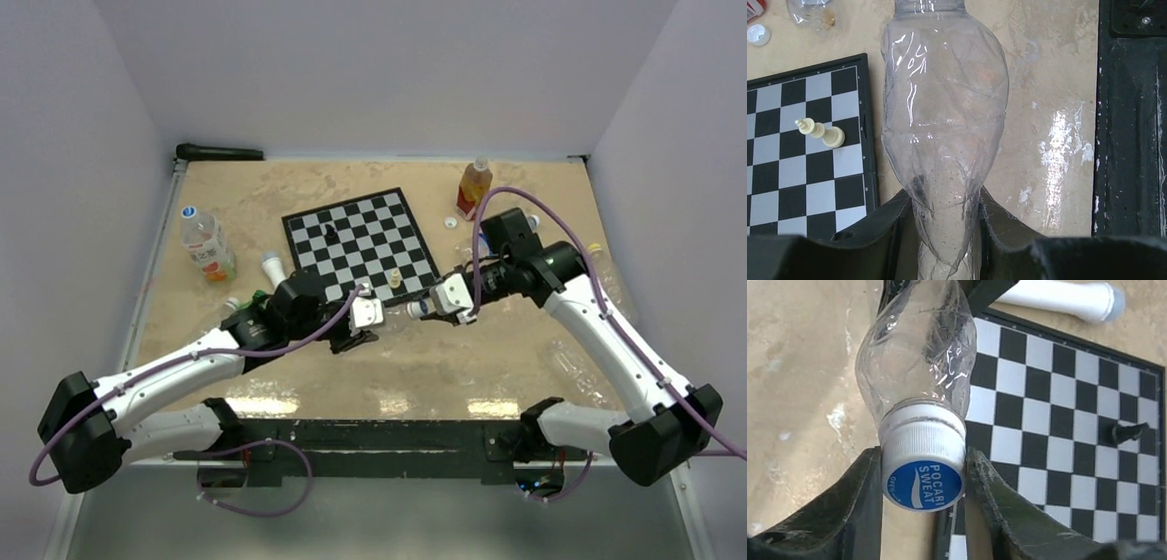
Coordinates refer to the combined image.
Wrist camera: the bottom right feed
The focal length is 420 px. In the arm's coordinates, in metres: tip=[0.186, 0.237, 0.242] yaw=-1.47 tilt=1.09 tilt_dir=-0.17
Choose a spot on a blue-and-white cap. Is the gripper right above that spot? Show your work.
Blue-and-white cap: at (922, 467)
Going straight down, the gripper lands at: (924, 460)
Gap right in the picture: about -0.008 m
Gap up in the picture: about -0.002 m
Picture right, in the arm's axes = (cos(yaw), sin(yaw)) = (cos(-1.47), sin(-1.47)) = (0.101, -0.995)
Picture up, in the arm's axes = (-sin(yaw), cos(yaw)) = (0.995, 0.101)
Move = gap right * picture right + gap up * picture up = -0.008 * (0.101, -0.995) + (-0.002) * (0.995, 0.101) = (-0.003, 0.008) m
Goal = tip + move = (0.186, 0.237) + (-0.003, 0.008) = (0.183, 0.245) m
Distance to move = sqrt((-0.003)^2 + 0.008^2) = 0.009 m
Lined up (within 0.02 m)? 0.009 < 0.02, so yes
